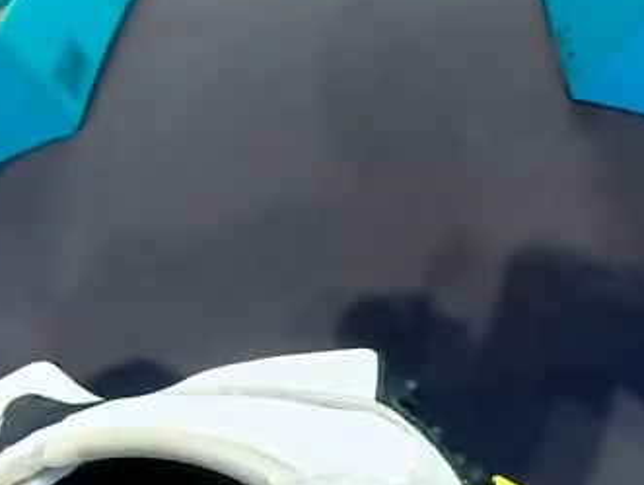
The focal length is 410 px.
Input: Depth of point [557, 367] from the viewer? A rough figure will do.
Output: It's 227 mm away.
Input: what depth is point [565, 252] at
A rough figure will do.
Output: Approximately 247 mm.
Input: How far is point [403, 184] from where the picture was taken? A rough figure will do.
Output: Looks like 267 mm.
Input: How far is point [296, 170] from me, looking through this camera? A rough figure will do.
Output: About 275 mm from the camera.
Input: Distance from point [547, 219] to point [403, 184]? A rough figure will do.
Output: 104 mm
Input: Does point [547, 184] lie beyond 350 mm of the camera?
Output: No
